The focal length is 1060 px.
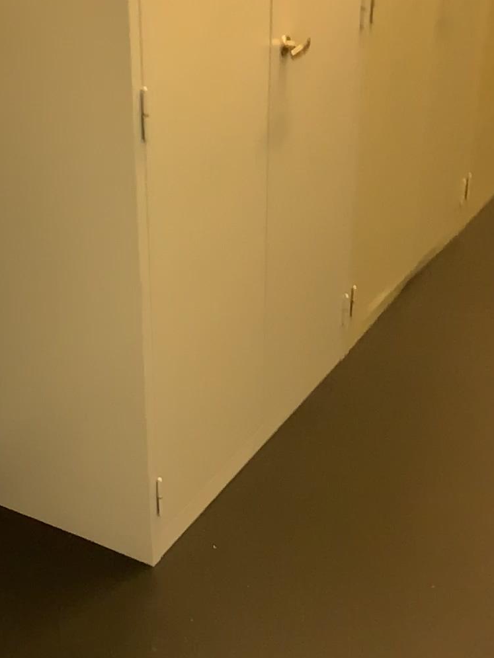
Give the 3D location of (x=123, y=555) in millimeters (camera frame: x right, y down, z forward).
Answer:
(-257, 470, 2203)

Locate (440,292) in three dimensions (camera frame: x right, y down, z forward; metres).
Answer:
(0.60, -0.11, 3.31)

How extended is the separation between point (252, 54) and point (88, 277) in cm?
56

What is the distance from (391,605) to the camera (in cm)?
209

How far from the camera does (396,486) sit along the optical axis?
95.5 inches

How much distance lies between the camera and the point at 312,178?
97.6 inches

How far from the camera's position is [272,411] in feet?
8.53

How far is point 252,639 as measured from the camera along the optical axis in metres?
2.01

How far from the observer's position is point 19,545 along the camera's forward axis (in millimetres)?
2241

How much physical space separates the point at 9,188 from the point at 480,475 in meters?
1.25

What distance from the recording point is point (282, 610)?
208 centimetres

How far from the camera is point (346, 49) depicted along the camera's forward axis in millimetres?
2490

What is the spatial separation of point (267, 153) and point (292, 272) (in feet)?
1.21

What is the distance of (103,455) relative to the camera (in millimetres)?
2113

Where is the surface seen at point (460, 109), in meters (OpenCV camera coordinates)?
(0.69, -0.71, 3.47)
